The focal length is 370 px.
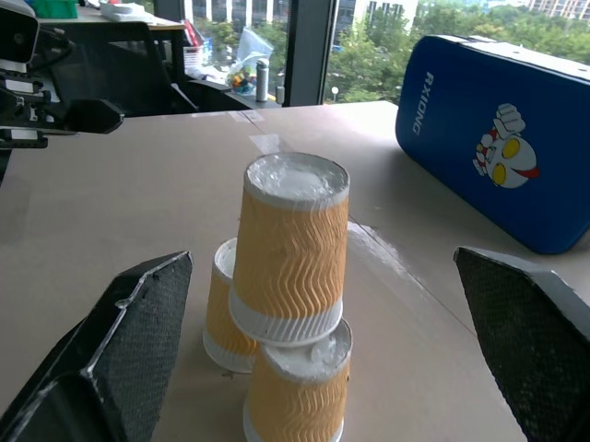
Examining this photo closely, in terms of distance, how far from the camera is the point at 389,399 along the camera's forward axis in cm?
25.8

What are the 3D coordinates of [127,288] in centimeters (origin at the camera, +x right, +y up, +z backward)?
(-3.2, -1.3, -7.1)

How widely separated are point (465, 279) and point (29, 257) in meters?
0.39

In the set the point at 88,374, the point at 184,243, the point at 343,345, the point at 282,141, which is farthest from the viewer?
the point at 282,141

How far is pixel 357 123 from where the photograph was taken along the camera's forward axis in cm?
73.8

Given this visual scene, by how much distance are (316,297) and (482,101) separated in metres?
0.39

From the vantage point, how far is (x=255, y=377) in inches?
8.02

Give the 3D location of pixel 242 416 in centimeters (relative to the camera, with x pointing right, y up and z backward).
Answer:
(-3.1, -13.0, -23.8)

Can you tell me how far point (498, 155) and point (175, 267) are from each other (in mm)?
446

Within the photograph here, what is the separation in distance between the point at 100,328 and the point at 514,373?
82mm

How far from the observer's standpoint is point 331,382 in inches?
7.38

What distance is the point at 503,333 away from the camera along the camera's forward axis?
7.9cm

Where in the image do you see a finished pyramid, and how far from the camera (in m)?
(287, 314), 0.172 m

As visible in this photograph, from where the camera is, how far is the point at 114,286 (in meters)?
0.07

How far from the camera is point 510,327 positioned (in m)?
0.08

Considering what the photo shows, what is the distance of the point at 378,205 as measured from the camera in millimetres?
473

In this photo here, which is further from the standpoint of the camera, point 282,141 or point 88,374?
point 282,141

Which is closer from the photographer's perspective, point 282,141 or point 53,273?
point 53,273
